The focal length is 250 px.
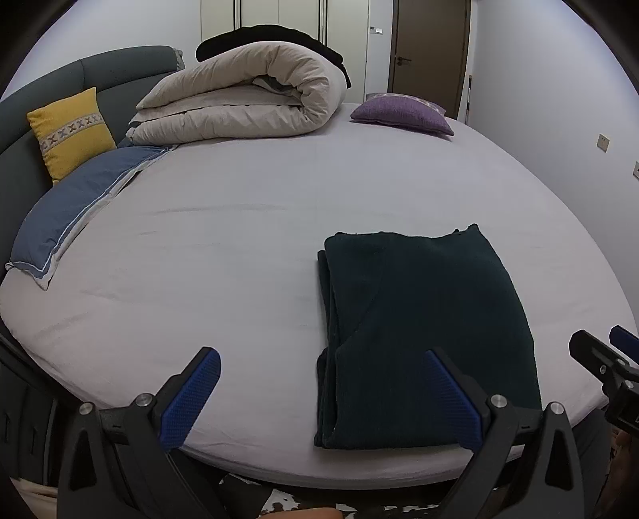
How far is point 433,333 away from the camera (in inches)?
8.81

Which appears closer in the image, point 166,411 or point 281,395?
point 166,411

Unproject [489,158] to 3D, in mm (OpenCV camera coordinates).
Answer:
(635, -439, 675)

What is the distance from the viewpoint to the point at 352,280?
0.927 feet

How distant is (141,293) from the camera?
286 millimetres

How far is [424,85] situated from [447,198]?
7.467ft

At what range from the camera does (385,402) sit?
6.88 inches

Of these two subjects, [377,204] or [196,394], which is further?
[377,204]

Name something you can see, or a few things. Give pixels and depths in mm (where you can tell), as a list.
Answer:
- blue pillow (76, 199)
- purple cushion (401, 113): 778 mm
- big cream duvet (248, 95): 661 mm
- yellow cushion (69, 132)
- grey-green headboard (119, 67)
- wide bed (239, 223): 387 mm

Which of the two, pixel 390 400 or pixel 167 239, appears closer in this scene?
pixel 390 400

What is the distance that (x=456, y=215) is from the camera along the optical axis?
1.350 ft

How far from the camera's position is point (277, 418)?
0.634 feet

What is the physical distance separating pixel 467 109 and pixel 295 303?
2.898 m

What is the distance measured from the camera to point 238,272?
314 millimetres

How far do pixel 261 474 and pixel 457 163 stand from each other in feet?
2.718

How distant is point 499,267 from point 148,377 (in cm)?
45.9

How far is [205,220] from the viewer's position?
39.7 centimetres

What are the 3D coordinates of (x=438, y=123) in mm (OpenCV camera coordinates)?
(472, -607, 749)
